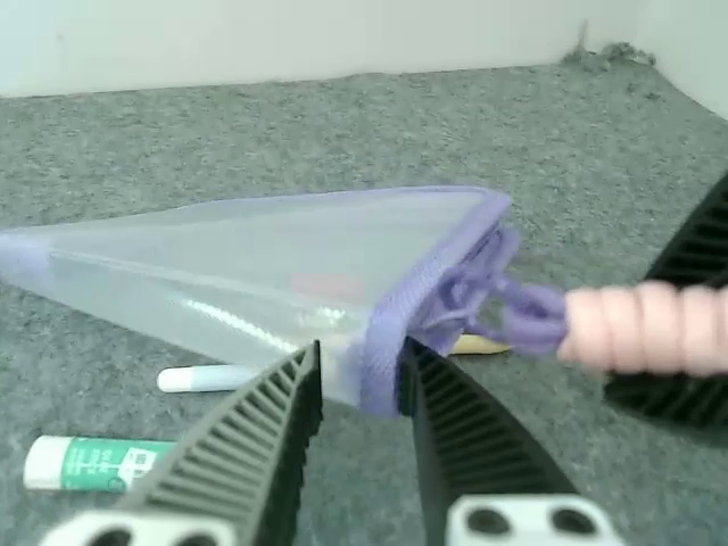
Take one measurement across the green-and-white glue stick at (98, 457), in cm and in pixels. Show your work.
Actual size: about 1.9 cm
Opposite edges: (97, 490), (99, 438)
Size in the image = sqrt((99 - 97)^2 + (490 - 438)^2) = 52 px
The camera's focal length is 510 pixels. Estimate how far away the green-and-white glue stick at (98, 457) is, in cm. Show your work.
Distance = focal length * actual size / size in the image = 510 * 1.9 / 52 = 18.6 cm
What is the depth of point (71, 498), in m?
0.200
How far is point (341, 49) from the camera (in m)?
0.482
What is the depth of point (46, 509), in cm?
19.6
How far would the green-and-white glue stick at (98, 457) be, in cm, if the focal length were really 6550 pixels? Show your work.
Distance = focal length * actual size / size in the image = 6550 * 1.9 / 52 = 239.3 cm
